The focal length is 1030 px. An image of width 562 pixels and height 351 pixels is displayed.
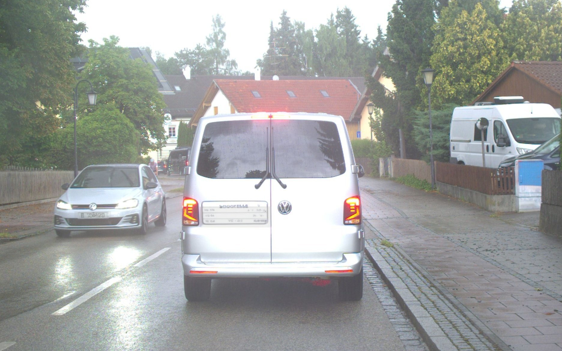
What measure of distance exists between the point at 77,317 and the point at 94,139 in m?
46.3

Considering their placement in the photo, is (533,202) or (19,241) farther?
(533,202)

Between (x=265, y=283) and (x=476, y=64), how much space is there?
2938 centimetres

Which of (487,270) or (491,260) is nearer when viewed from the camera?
(487,270)

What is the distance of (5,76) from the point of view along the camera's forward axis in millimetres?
25605

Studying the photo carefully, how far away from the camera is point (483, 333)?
833cm

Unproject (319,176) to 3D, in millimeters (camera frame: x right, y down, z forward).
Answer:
(371, 10, 9870)

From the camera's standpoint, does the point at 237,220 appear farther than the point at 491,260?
No

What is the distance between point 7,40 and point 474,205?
13.7 m

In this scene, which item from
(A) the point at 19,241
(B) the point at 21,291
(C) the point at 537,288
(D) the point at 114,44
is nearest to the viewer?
(C) the point at 537,288

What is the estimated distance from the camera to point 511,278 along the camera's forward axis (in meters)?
11.8

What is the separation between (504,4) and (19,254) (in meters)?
27.8

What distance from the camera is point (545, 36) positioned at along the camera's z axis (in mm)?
37861

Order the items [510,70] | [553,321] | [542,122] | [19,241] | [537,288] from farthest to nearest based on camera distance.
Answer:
[510,70]
[542,122]
[19,241]
[537,288]
[553,321]

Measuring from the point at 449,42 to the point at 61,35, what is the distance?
1624cm

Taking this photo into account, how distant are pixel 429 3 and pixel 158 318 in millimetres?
33589

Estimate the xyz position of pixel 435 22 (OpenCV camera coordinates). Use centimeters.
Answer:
(624, -613, 4158)

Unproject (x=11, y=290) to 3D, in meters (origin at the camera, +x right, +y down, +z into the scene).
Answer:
(-3.11, 1.32, 11.85)

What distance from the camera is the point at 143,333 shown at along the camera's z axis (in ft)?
30.6

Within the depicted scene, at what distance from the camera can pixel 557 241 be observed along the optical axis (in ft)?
52.4

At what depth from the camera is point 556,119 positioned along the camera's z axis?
29.6m

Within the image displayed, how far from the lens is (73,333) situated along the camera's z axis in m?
9.08

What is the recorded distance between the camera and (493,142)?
25468 millimetres
